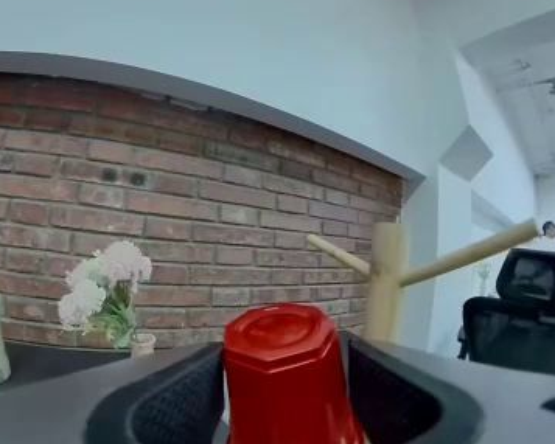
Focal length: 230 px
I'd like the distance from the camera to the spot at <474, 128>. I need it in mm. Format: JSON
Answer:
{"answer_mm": 788}
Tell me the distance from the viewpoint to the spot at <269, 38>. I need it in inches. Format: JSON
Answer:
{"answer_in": 22.7}
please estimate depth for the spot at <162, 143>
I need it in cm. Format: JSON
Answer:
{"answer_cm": 57.8}
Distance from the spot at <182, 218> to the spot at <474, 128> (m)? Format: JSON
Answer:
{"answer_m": 1.189}
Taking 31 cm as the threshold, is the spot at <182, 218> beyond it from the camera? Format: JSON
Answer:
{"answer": true}
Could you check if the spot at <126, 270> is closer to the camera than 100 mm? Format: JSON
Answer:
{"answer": false}
